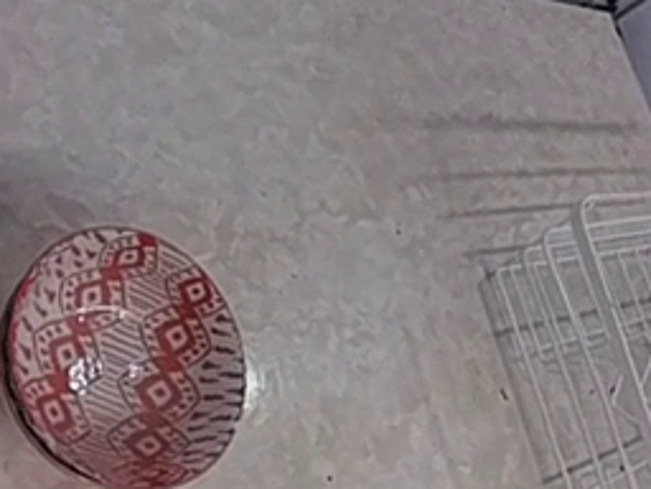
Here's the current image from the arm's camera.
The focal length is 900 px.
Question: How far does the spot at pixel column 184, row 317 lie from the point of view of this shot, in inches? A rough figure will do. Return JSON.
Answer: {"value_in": 17}

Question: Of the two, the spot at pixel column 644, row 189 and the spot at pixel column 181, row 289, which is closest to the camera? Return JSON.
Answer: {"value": "spot at pixel column 181, row 289"}

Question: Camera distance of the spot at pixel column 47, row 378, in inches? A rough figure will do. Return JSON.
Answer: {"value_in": 16}

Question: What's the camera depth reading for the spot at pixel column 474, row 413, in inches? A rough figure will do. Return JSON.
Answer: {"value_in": 24}

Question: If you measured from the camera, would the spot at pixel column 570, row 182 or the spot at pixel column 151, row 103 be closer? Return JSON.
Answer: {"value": "spot at pixel column 151, row 103"}

